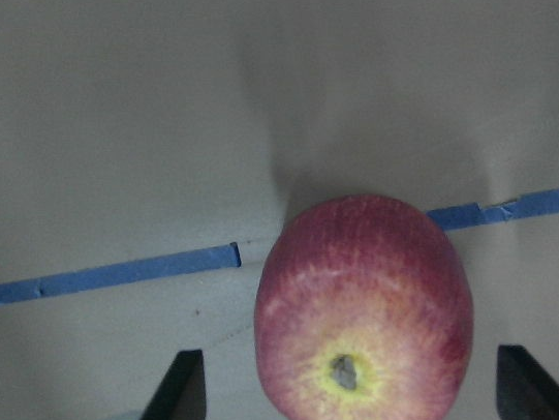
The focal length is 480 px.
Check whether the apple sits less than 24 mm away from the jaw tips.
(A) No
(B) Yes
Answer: (A)
